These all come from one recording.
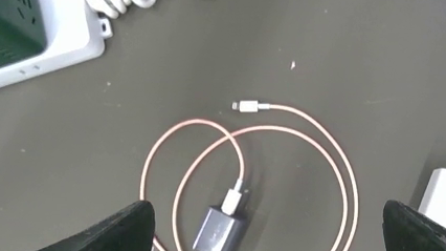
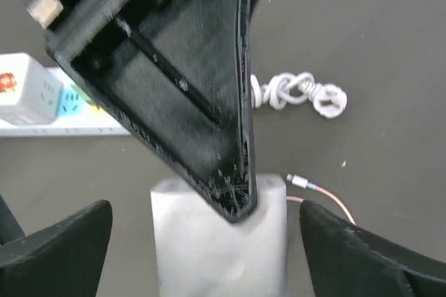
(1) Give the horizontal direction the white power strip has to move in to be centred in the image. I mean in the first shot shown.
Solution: right
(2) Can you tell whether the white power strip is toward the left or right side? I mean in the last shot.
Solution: left
